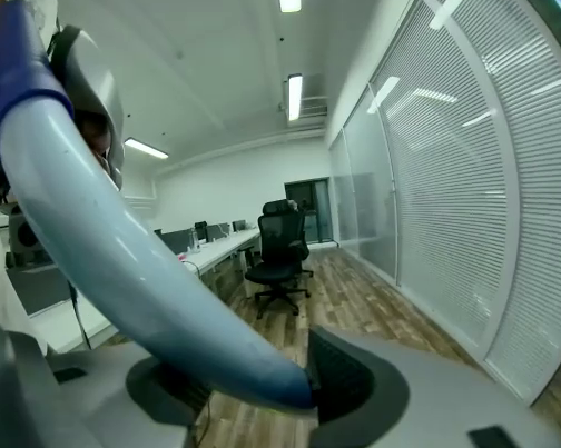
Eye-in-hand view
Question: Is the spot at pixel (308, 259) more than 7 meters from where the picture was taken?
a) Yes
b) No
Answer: b)

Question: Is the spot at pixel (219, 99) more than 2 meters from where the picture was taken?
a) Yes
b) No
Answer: a)

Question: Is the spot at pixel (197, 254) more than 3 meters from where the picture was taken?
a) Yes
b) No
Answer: b)

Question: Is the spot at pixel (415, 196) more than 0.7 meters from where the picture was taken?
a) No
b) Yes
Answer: b)

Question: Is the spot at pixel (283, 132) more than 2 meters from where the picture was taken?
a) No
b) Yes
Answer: b)

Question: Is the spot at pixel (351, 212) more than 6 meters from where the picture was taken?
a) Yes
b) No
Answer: b)

